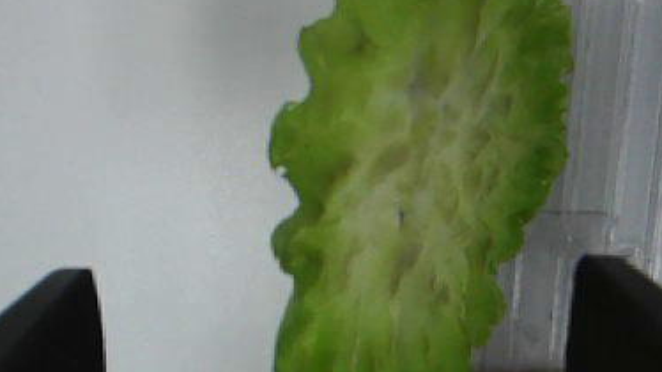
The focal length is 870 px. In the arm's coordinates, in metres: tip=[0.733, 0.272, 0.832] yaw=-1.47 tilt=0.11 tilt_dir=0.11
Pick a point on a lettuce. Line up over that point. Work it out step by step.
Lettuce: pixel (422, 149)
Going straight down, the gripper lands at: (327, 260)
Error right in the picture: about 0.019 m
Error up in the picture: about 0.008 m
Picture right, in the arm's axes = (cos(yaw), sin(yaw)) = (cos(-1.47), sin(-1.47)) = (0.101, -0.995)
Picture up, in the arm's axes = (-sin(yaw), cos(yaw)) = (0.995, 0.101)
Move = error right * picture right + error up * picture up = 0.019 * (0.101, -0.995) + 0.008 * (0.995, 0.101) = (0.010, -0.018) m
Target = tip + move = (0.733, 0.272) + (0.010, -0.018) = (0.743, 0.254) m
Length of the move = sqrt(0.010^2 + (-0.018)^2) = 0.021 m
Lined up before moving (within 0.02 m)? 0.021 >= 0.02, so no
